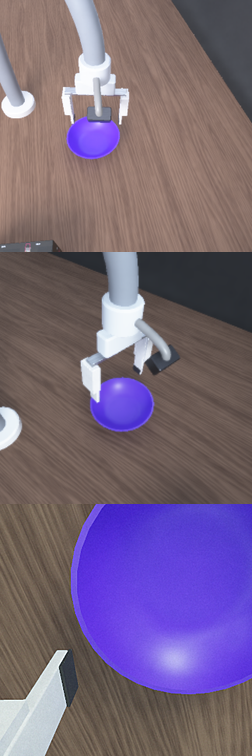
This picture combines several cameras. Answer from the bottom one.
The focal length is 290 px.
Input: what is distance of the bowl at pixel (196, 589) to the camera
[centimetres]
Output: Around 17.9 cm
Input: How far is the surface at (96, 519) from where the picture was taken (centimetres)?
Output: Around 13.7 cm
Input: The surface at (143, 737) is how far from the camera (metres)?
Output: Around 0.245 m
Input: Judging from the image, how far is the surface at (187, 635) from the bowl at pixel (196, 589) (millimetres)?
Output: Around 32 mm
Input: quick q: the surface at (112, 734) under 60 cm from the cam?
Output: Yes
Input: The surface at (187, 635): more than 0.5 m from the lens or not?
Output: No
